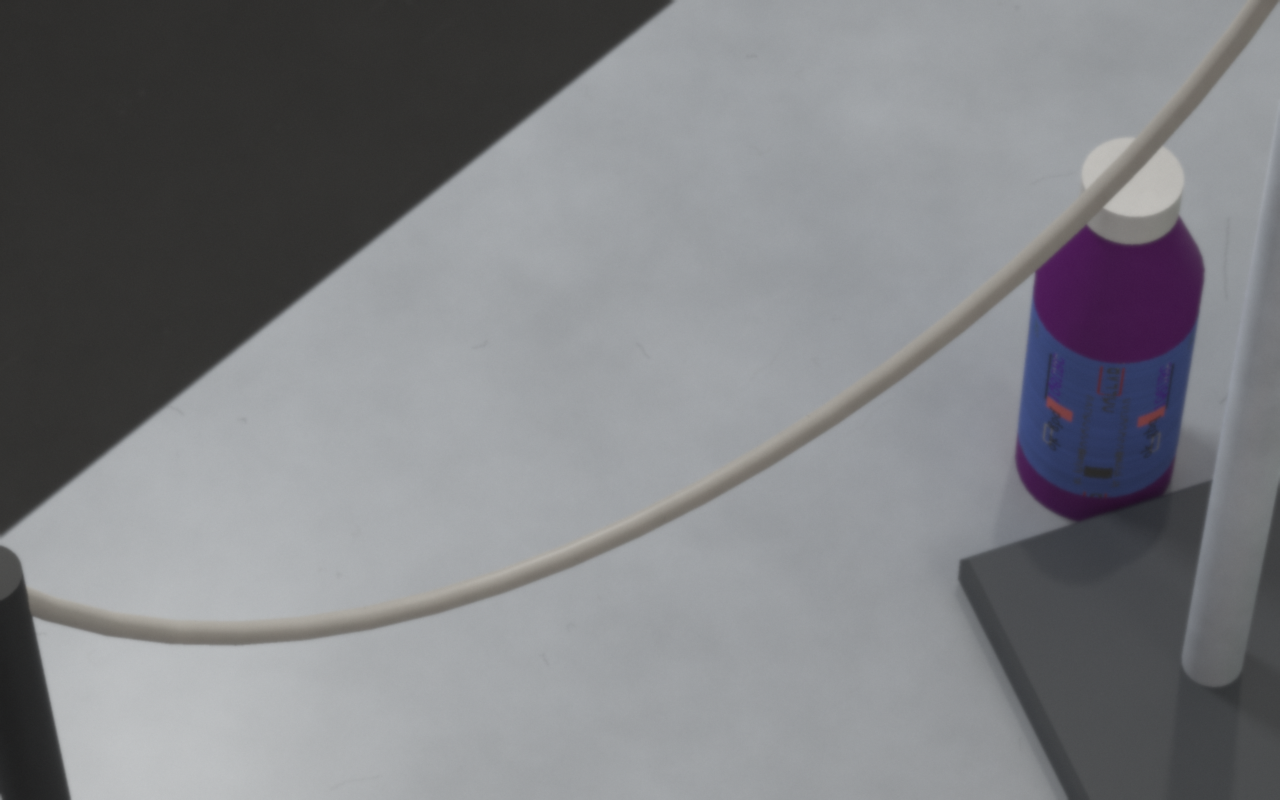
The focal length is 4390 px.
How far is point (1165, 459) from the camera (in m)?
1.38
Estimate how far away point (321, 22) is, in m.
2.62
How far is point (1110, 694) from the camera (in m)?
1.34
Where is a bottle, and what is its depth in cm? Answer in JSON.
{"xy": [1111, 347], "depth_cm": 131.6}
